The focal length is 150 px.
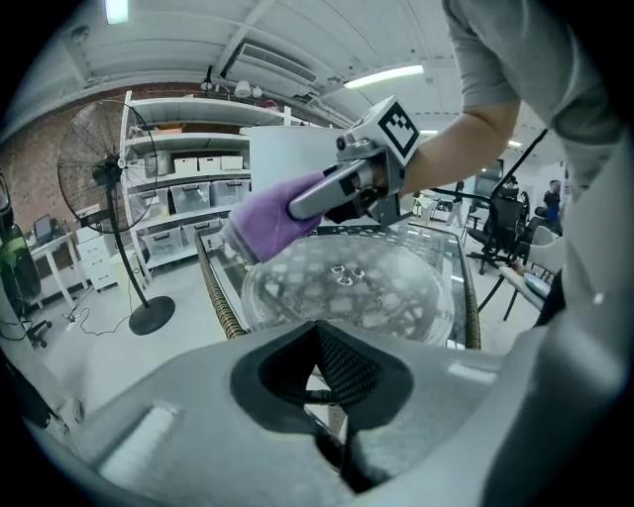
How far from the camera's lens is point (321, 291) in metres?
0.163

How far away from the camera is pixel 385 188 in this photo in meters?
0.160

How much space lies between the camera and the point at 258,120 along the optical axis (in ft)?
5.515

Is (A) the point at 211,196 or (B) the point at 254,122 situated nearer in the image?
(A) the point at 211,196

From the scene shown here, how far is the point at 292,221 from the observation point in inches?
6.61

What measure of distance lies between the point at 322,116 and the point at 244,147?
2.210m

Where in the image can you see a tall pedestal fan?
(93, 163)

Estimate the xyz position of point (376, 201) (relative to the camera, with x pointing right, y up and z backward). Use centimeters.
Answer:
(7.9, 6.5, -18.2)

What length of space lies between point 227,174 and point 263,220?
6.103 feet

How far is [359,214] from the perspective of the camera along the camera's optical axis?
0.700 feet

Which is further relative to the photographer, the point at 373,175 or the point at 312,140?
the point at 312,140

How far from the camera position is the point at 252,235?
0.146 m

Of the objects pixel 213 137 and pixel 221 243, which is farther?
pixel 213 137

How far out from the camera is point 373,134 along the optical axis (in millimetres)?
135

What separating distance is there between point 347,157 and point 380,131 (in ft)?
0.195

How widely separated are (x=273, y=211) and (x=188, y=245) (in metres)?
1.889

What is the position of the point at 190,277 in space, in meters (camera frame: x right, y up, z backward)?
(-1.335, -0.285, -1.302)

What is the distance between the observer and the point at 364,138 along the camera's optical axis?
0.149 meters
